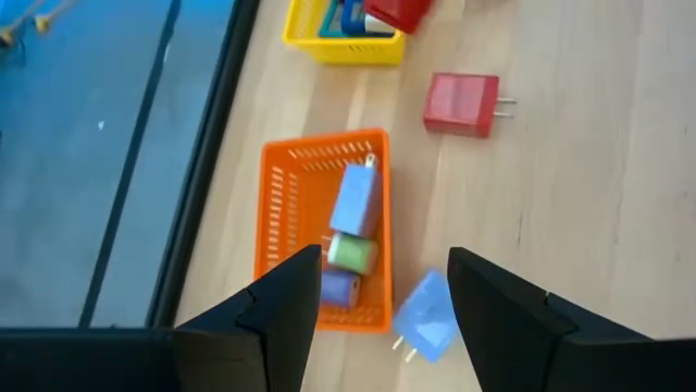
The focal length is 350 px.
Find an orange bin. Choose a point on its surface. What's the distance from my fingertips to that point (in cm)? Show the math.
Where the fingertips would meet: pixel (383, 261), depth ≈ 11.0 cm
Orange bin: pixel (285, 207), depth ≈ 32.7 cm
Ahead = object depth - fingertip depth = 32.7 - 11.0 = 21.7 cm
Right of the fingertips ≈ -7.1 cm
Down from the fingertips ≈ -1.2 cm
Straight-line distance = √(ahead² + right² + down²) = √(21.7² + (-7.1)² + (-1.2)²) = 22.9 cm
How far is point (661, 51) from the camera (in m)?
0.273
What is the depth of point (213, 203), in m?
0.386
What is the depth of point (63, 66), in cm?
195.1
